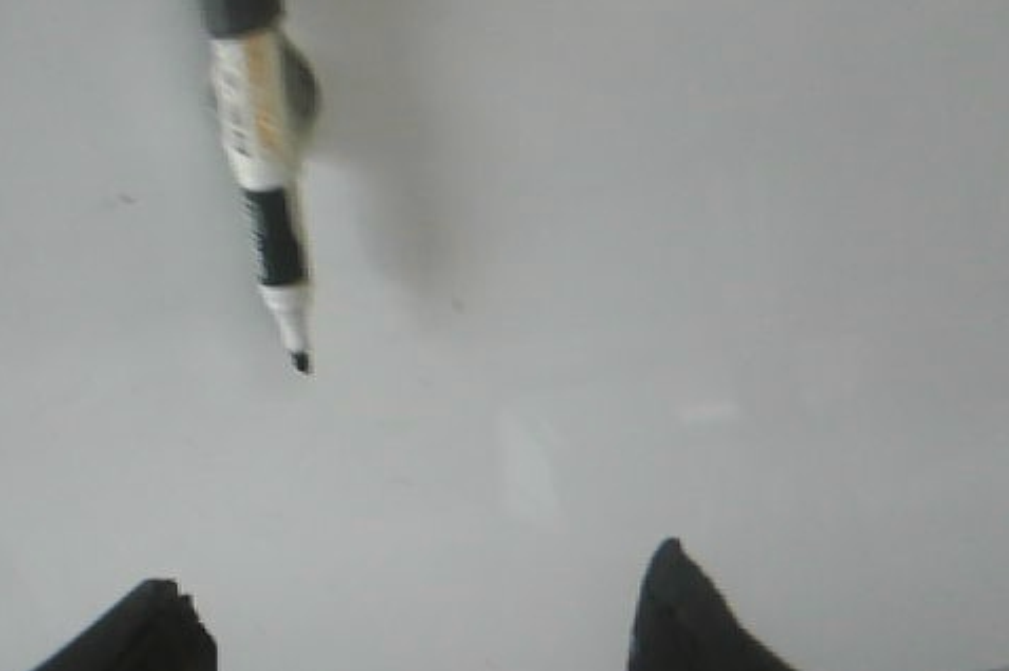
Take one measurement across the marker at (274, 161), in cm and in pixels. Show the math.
True span ~ 1.7 cm
Edge pixels: (234, 169), (298, 158)
Apparent span = sqrt((298 - 234)**2 + (169 - 158)**2) = 65 px
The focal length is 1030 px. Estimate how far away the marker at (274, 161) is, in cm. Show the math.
Depth = focal length * true span / apparent span = 1030 * 1.7 / 65 = 26.9 cm
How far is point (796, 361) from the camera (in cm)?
33.9
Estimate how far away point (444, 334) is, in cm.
32.6
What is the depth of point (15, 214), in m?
0.30
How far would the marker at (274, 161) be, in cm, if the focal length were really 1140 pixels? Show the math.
Depth = focal length * true span / apparent span = 1140 * 1.7 / 65 = 29.8 cm
